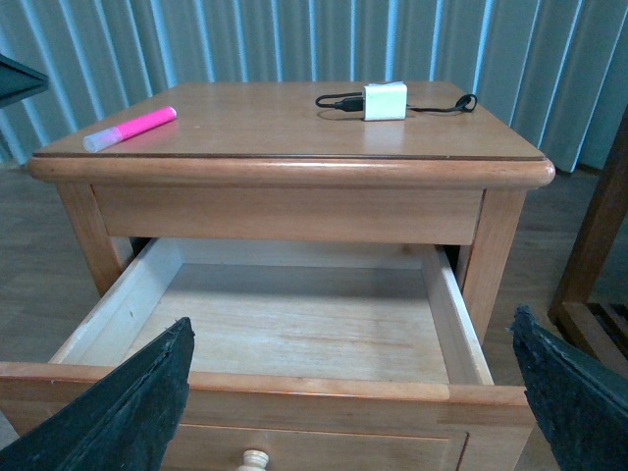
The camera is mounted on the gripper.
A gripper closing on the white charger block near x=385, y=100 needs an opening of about 2 in.
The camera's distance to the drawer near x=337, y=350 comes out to 17 in.
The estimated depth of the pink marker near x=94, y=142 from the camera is 15 in.
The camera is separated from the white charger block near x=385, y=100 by 17 in.
